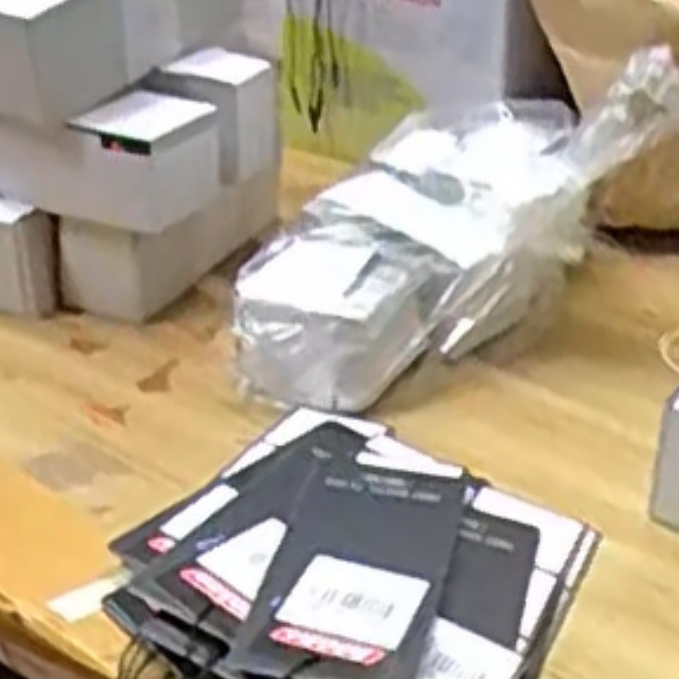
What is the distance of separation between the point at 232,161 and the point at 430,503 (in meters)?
0.203

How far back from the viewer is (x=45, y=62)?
530 millimetres

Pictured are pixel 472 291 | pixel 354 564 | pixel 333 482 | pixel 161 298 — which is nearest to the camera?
pixel 354 564

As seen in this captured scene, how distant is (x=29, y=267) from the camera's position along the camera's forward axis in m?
0.572

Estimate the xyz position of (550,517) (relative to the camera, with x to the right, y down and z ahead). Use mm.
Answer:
(67, 57, 455)

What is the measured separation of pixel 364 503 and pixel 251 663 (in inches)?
3.27

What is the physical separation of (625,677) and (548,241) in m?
0.183

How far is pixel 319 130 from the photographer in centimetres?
73.3

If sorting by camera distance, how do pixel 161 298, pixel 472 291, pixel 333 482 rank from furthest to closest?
pixel 161 298 → pixel 472 291 → pixel 333 482

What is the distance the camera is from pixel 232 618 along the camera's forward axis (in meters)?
0.386

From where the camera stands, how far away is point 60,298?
580 millimetres

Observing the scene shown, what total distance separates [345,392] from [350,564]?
4.69 inches

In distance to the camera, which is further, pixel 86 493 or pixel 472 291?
pixel 472 291

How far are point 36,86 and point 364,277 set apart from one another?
141 mm

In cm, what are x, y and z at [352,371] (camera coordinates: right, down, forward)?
(0.5, 1.1, 51.1)

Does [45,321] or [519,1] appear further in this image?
[519,1]

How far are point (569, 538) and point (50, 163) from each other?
0.838 feet

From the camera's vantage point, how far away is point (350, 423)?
50.6 centimetres

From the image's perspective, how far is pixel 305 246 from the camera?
53.6 centimetres

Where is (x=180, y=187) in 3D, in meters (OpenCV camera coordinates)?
(-0.062, -0.059, 0.558)

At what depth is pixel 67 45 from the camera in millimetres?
537

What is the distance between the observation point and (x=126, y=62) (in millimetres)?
572

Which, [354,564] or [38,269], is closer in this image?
[354,564]
